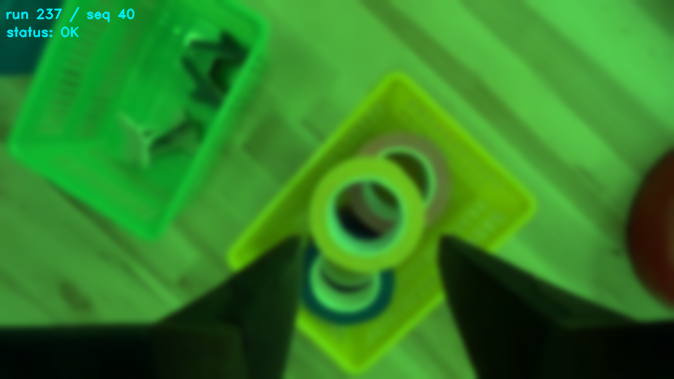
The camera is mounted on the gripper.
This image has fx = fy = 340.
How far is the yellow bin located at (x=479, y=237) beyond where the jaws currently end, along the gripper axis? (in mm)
About 89 mm.

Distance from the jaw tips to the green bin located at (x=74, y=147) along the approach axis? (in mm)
About 141 mm.

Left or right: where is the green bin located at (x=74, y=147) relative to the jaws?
Left.

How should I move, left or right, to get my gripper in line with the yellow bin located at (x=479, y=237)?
Right.

